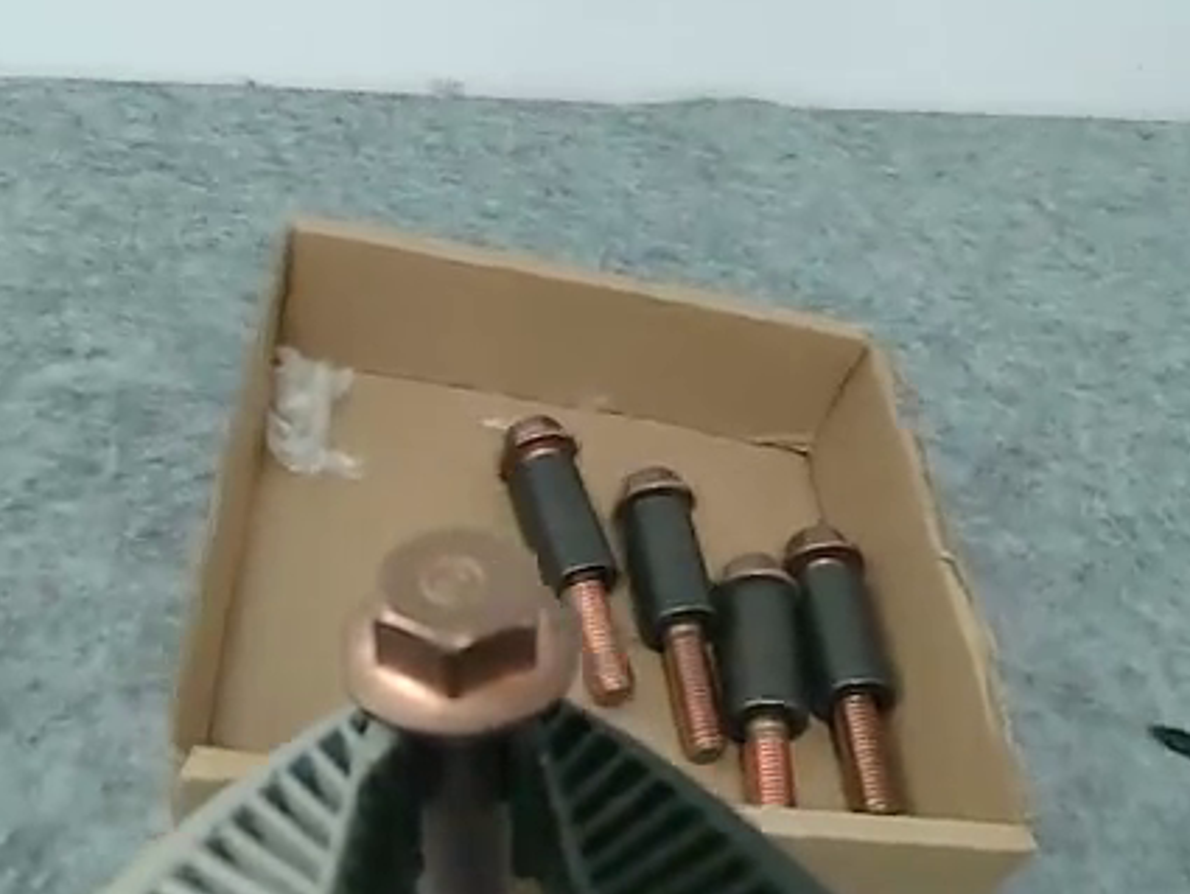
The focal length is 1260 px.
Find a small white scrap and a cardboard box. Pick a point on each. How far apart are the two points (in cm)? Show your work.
Small white scrap: pixel (306, 385), depth ≈ 30.0 cm
Cardboard box: pixel (765, 404), depth ≈ 34.2 cm
Offset in the image plane ≈ 11.5 cm
Depth offset = 34.2 − 30.0 = 4.2 cm
Total distance = √(offset in the image plane² + depth offset²) = √(11.5² + 4.2²) = 12.2 cm
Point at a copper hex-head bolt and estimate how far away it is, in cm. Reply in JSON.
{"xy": [561, 525], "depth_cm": 29.1}
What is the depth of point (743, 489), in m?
0.34
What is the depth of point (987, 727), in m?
0.26
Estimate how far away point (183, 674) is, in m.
0.21
